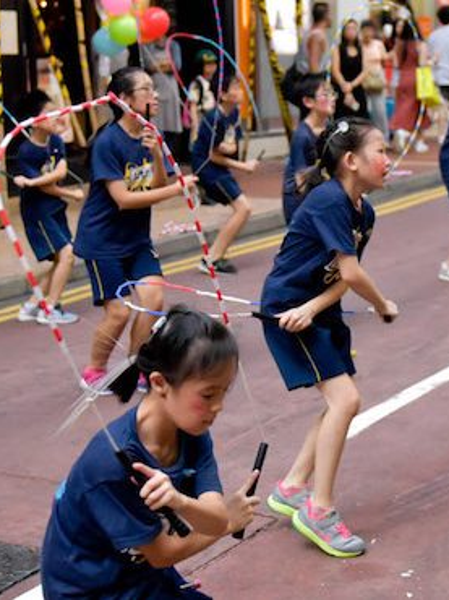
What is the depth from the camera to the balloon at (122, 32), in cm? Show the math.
Edges: (125, 14), (125, 46)
Real size parallel to the image plane ≈ 30.2 cm
Size in pixels = 46 - 14 = 32 px
Focal length ≈ 1300 px
Depth = focal length · real size / size in pixels = 1300 · 30.2 / 32 = 1226.9 cm
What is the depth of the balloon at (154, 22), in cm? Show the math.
Edges: (153, 6), (153, 41)
Real size parallel to the image plane ≈ 34.6 cm
Size in pixels = 41 - 6 = 35 px
Depth = focal length · real size / size in pixels = 1300 · 34.6 / 35 = 1285.1 cm
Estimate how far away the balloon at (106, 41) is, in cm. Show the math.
Edges: (94, 33), (116, 55)
Real size parallel to the image plane ≈ 31.4 cm
Size in pixels = √((116 - 94)² + (55 - 33)²) = 31 px
Depth = focal length · real size / size in pixels = 1300 · 31.4 / 31 = 1316.8 cm
